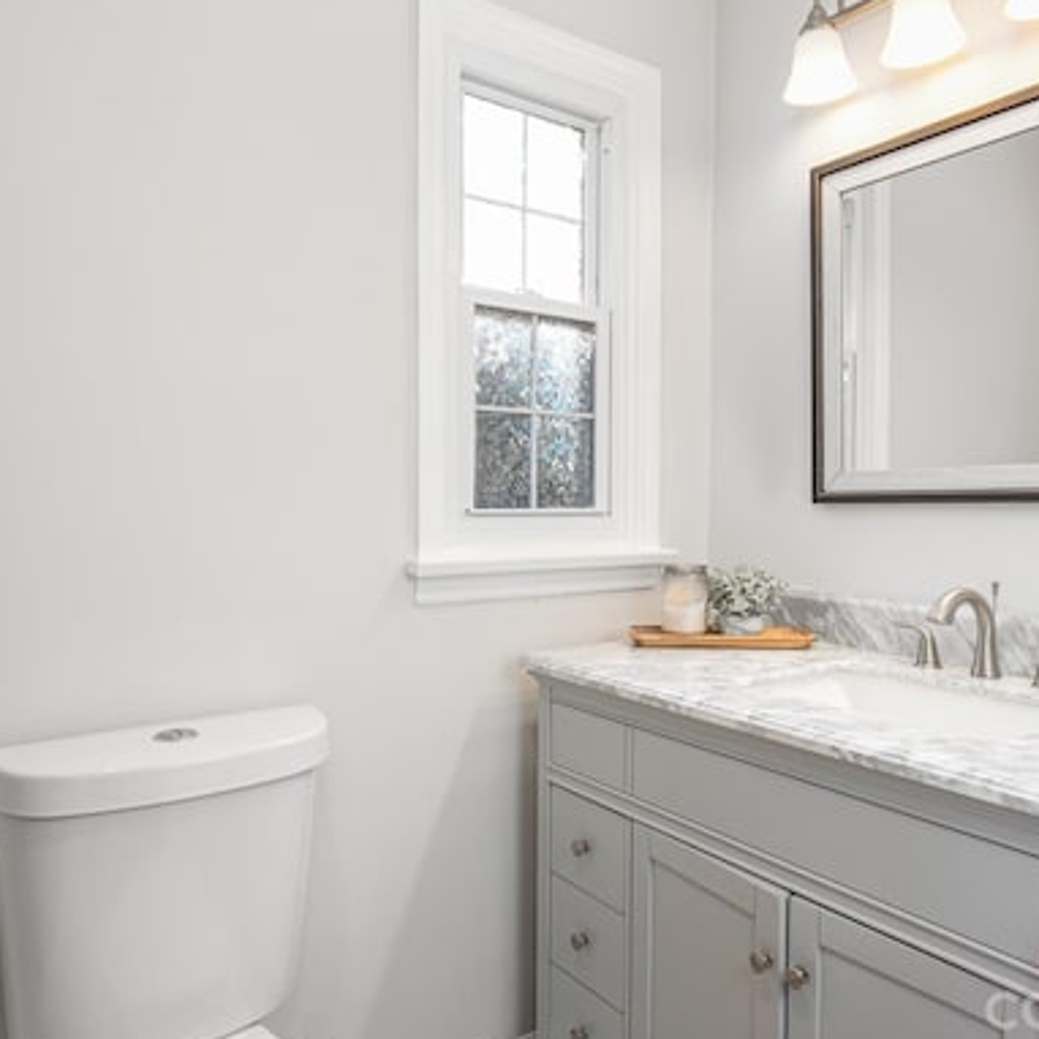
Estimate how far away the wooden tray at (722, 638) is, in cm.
182.7
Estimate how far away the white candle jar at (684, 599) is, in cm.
189.8
